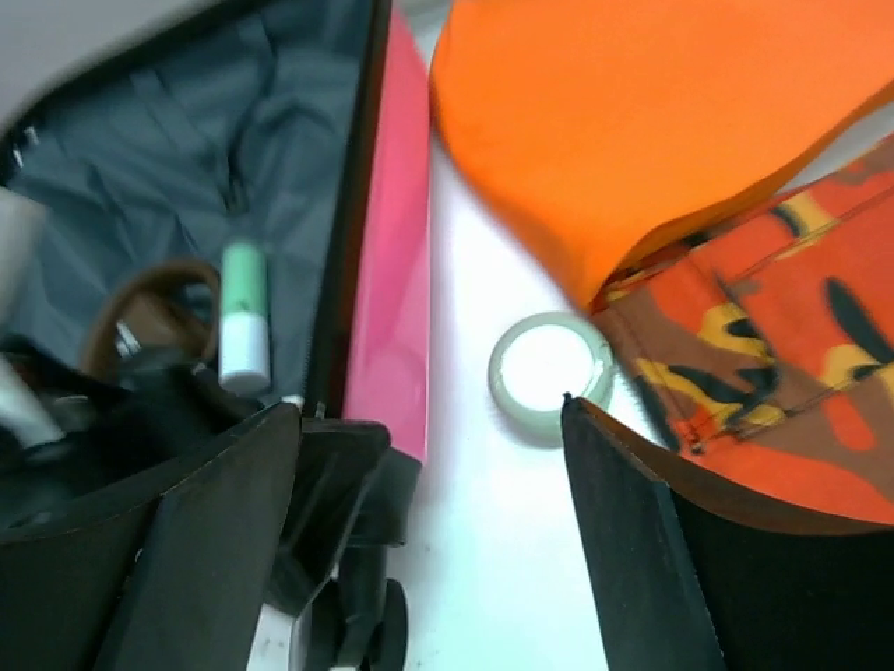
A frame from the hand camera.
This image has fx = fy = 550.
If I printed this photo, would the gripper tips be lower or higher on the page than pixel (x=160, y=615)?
higher
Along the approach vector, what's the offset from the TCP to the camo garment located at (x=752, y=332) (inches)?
3.9in
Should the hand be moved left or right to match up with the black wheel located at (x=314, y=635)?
left
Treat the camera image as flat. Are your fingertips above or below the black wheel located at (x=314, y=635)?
above
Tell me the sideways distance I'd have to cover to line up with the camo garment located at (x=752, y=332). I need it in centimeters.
right by 15.9cm
